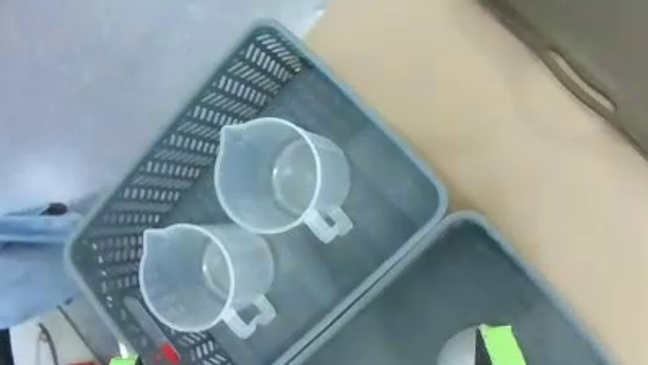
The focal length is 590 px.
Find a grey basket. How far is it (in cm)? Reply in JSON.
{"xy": [394, 202], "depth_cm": 55.5}
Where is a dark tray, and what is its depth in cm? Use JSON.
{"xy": [645, 10], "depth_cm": 45.9}
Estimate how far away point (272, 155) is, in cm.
57.4
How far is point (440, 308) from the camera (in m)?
0.536
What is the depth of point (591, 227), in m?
0.488
